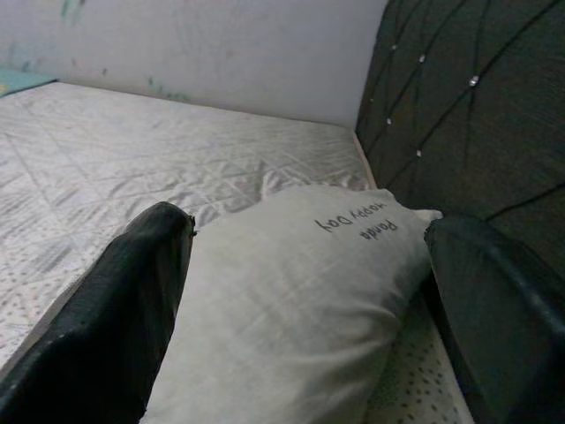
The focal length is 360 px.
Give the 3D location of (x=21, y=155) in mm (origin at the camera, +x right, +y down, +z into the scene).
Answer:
(-641, -128, 887)

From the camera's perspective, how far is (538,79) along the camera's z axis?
0.446 meters

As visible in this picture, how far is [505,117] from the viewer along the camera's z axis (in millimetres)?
497

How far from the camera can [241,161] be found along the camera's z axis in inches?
40.92

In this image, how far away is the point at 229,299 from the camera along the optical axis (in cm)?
36.9

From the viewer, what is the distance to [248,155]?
1.084m

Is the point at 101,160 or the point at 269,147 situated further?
the point at 269,147

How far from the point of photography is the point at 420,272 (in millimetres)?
534

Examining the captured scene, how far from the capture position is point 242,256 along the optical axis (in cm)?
42.3

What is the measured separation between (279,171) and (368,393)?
2.338 feet

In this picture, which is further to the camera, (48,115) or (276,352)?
(48,115)

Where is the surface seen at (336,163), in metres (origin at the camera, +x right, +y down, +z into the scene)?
(0.166, -0.134, 1.113)

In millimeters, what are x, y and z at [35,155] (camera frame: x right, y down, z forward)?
(-610, -127, 891)

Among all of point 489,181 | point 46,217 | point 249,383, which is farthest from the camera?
point 46,217

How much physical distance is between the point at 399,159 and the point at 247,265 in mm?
588

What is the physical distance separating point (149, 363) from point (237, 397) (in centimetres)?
25.0

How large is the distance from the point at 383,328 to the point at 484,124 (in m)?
0.346

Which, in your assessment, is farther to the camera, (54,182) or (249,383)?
(54,182)

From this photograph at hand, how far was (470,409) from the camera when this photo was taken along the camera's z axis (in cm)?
46.6

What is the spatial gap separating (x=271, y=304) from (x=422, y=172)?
0.496 m

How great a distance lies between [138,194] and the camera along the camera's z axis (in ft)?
2.645

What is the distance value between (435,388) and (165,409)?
1.214 feet

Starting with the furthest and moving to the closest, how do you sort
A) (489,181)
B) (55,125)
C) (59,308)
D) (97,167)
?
(55,125) > (97,167) > (489,181) > (59,308)
